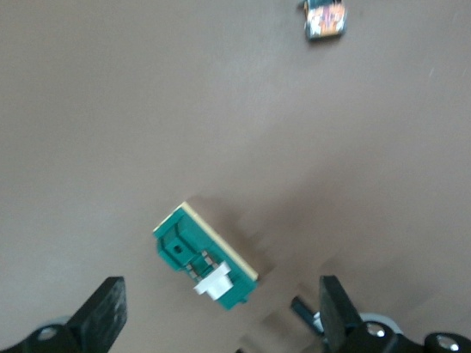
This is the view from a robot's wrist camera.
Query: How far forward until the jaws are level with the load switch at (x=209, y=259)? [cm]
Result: Around 16.8 cm
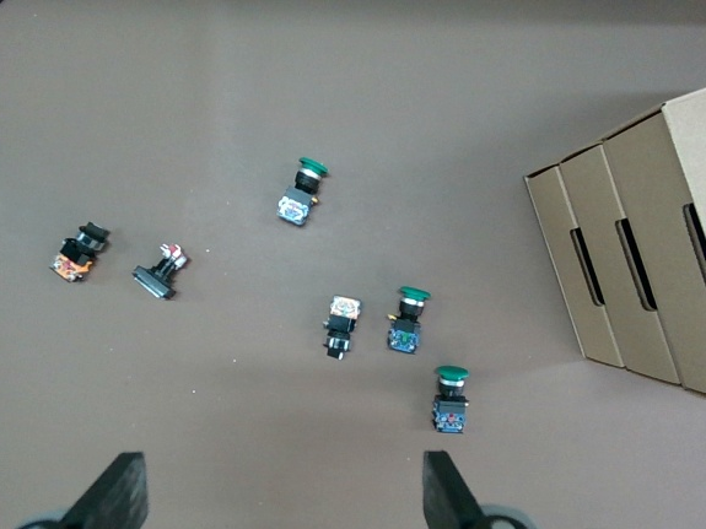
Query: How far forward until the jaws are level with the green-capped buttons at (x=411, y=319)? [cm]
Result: Around 41.5 cm
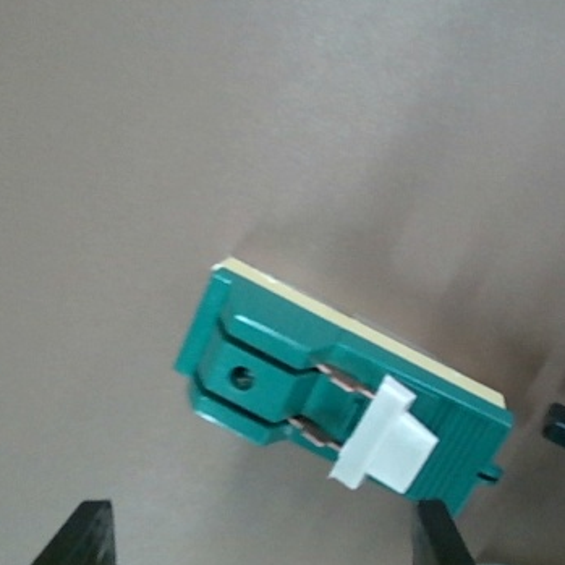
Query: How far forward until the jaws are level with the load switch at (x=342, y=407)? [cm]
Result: Around 5.5 cm
